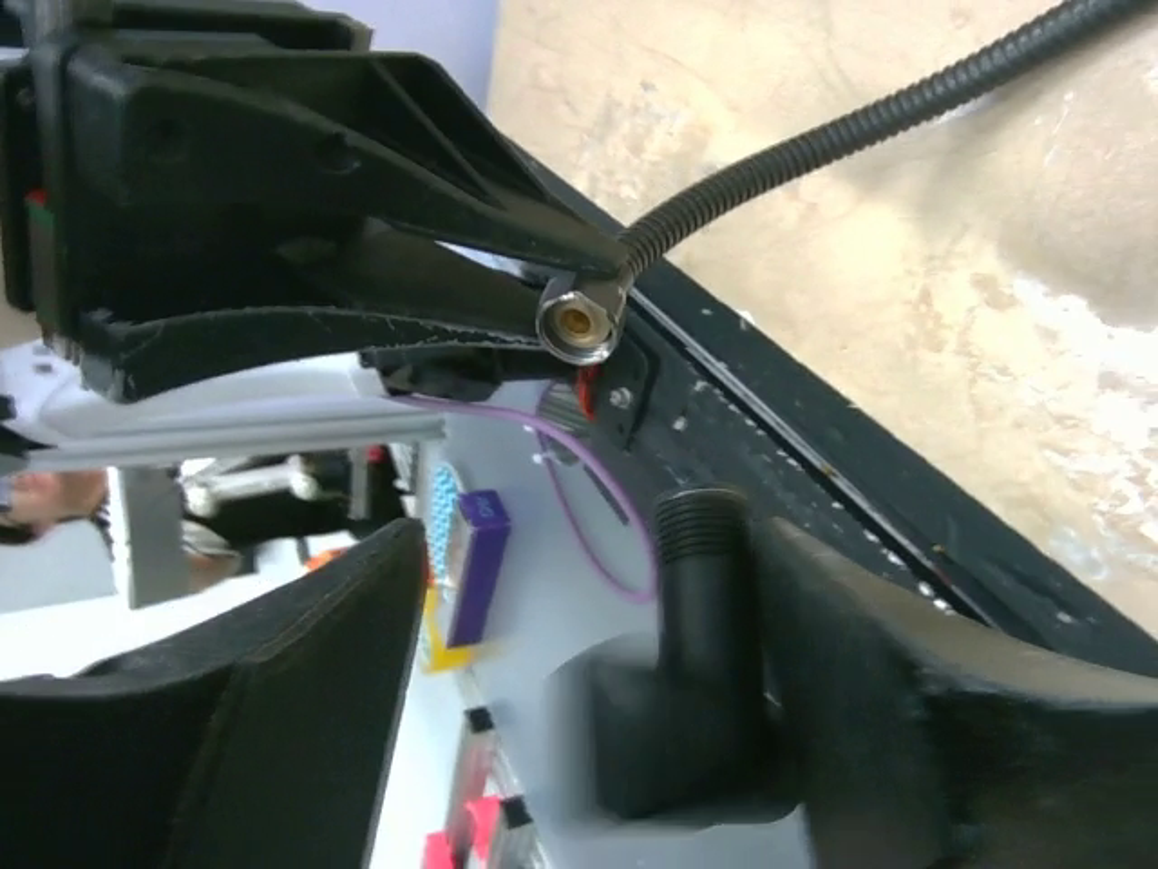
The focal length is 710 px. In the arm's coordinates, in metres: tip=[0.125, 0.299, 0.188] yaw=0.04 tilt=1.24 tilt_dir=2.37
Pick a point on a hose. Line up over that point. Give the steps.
Hose: pixel (1063, 28)
Going straight down, the gripper lands at: (1074, 473)
Gap right in the image ≈ -0.005 m
Gap up in the image ≈ 0.134 m
Image right, in the arm's axes = (cos(yaw), sin(yaw)) = (cos(0.04), sin(0.04)) = (0.999, 0.040)
Image up, in the arm's axes = (-sin(yaw), cos(yaw)) = (-0.040, 0.999)
Move = gap right × image right + gap up × image up = -0.005 × (0.999, 0.040) + 0.134 × (-0.040, 0.999) = (-0.010, 0.134) m
New position = tip + move = (0.125, 0.299) + (-0.010, 0.134) = (0.115, 0.433) m
Distance to move = √((-0.010)² + 0.134²) = 0.134 m
Lined up before moving (within 0.02 m)? 0.134 ≥ 0.02, so no
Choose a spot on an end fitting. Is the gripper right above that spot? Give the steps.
End fitting: pixel (581, 308)
Going straight down, the gripper lands at: (1074, 473)
Gap right in the image ≈ -0.041 m
Gap up in the image ≈ 0.050 m
Image right, in the arm's axes = (cos(yaw), sin(yaw)) = (cos(0.04), sin(0.04)) = (0.999, 0.040)
Image up, in the arm's axes = (-sin(yaw), cos(yaw)) = (-0.040, 0.999)
Move = gap right × image right + gap up × image up = -0.041 × (0.999, 0.040) + 0.050 × (-0.040, 0.999) = (-0.043, 0.048) m
New position = tip + move = (0.125, 0.299) + (-0.043, 0.048) = (0.082, 0.347) m
Distance to move = √((-0.043)² + 0.048²) = 0.064 m
Lined up (within 0.02 m)? 0.064 ≥ 0.02, so no
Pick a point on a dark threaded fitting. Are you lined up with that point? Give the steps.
Dark threaded fitting: pixel (701, 520)
Going straight down, the gripper lands at: (1074, 473)
Gap right in the image ≈ 0.024 m (measured in the arm's xy plane; from this camera angle, the point appears left of the landing spot)
Gap up in the image ≈ 0.006 m (measured in the arm's xy plane; from this camera angle, the point appears below the landing spot)
Image right, in the arm's axes = (cos(yaw), sin(yaw)) = (cos(0.04), sin(0.04)) = (0.999, 0.040)
Image up, in the arm's axes = (-sin(yaw), cos(yaw)) = (-0.040, 0.999)
Move = gap right × image right + gap up × image up = 0.024 × (0.999, 0.040) + 0.006 × (-0.040, 0.999) = (0.024, 0.007) m
New position = tip + move = (0.125, 0.299) + (0.024, 0.007) = (0.149, 0.306) m
Distance to move = √(0.024² + 0.007²) = 0.025 m
Lined up (within 0.02 m)? 0.025 ≥ 0.02, so no
